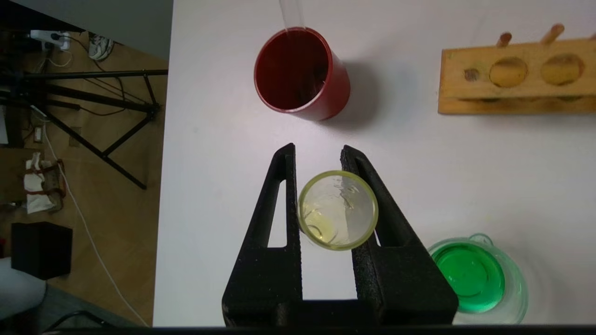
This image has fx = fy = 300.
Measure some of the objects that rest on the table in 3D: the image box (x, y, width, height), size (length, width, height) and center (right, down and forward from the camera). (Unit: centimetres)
red plastic cup: [254, 27, 97, 94], [8.2, 8.0, 9.4], [1.2, -9.3, 32.7] cm

